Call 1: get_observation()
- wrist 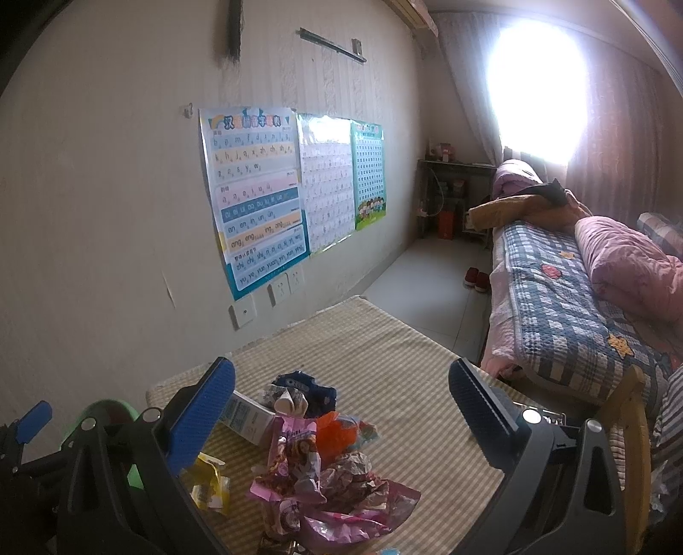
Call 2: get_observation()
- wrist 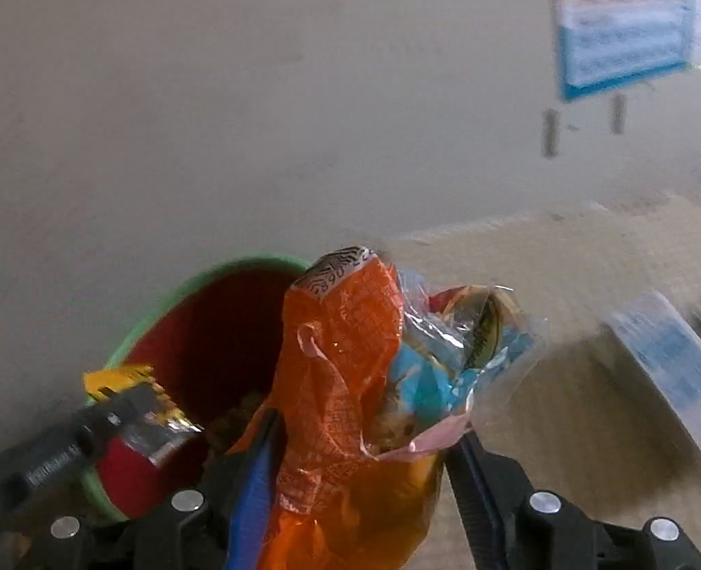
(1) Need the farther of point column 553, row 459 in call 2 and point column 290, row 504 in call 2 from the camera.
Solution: point column 553, row 459 in call 2
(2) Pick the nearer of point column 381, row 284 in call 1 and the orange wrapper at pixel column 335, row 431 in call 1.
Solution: orange wrapper at pixel column 335, row 431 in call 1
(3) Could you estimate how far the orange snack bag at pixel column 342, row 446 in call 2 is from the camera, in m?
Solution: 0.095
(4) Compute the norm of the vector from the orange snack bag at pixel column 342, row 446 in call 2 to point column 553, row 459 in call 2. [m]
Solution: 0.180
